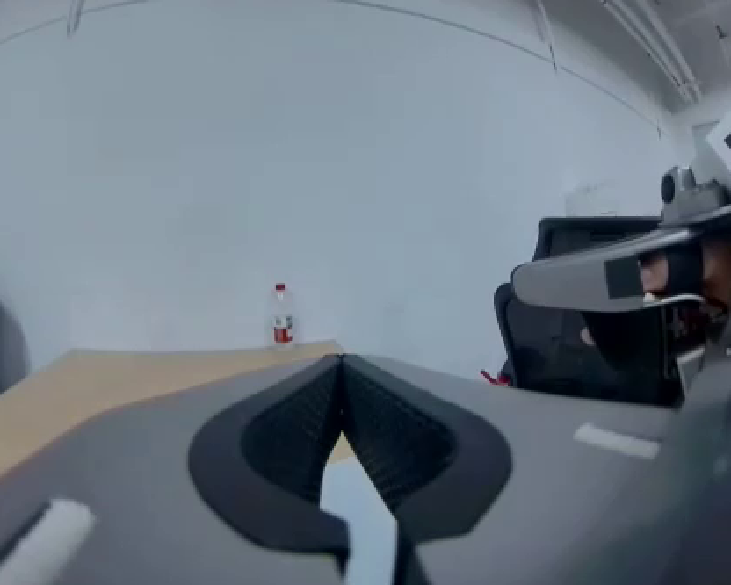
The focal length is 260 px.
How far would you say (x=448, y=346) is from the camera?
1195 mm

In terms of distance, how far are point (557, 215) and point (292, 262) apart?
1.47 m

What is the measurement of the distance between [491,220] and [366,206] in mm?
622

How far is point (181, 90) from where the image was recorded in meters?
0.62

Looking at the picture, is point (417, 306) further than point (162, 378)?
Yes

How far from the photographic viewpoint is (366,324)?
3.411ft

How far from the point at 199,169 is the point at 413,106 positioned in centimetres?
88.2

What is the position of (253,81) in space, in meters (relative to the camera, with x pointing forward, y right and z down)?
(0.697, -0.398, -0.738)

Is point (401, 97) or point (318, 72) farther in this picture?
point (401, 97)

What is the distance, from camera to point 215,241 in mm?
796

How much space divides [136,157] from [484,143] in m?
1.45

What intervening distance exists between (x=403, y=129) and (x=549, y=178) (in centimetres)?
95.9

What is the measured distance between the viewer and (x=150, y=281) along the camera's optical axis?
75.3 cm

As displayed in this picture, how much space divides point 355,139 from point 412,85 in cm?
38.6

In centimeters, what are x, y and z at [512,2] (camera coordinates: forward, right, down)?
(97.2, 105.6, -181.4)

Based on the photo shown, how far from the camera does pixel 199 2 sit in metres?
0.52

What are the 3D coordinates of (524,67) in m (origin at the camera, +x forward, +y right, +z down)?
(1.079, 0.989, -1.249)

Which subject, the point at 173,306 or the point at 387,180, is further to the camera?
the point at 387,180

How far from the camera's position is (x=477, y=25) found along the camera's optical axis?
92.8cm

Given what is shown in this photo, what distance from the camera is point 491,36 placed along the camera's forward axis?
3.183 feet

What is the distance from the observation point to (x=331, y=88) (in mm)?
792
